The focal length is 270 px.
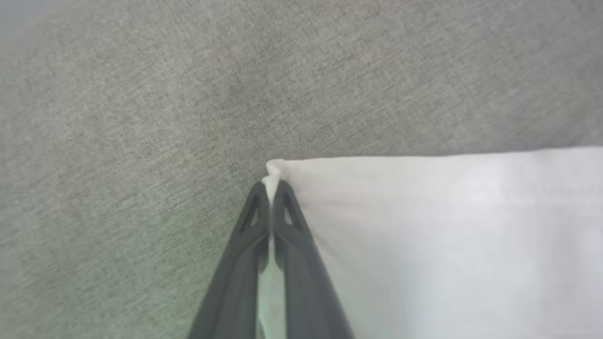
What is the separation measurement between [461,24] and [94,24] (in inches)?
6.16

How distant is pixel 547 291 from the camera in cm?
10.1

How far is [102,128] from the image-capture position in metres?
0.109

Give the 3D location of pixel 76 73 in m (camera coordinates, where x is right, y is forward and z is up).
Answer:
(-0.099, 0.112, 0.042)

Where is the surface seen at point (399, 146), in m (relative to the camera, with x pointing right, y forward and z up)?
(0.038, 0.109, 0.009)

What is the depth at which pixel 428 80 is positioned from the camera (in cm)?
11.0

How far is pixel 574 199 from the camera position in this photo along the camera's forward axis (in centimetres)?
10.4

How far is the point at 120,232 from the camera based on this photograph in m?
0.106

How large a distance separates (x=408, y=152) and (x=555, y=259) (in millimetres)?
65

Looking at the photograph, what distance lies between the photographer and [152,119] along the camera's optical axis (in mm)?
109

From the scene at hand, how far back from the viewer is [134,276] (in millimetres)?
105

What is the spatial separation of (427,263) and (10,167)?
178mm

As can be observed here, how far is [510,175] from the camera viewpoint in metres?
0.106

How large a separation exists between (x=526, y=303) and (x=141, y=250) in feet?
0.483

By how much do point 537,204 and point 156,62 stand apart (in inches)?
6.28

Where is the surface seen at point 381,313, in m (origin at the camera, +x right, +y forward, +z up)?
(0.030, 0.102, -0.053)

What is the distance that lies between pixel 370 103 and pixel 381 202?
39 millimetres

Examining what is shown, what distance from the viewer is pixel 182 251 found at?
0.106 metres
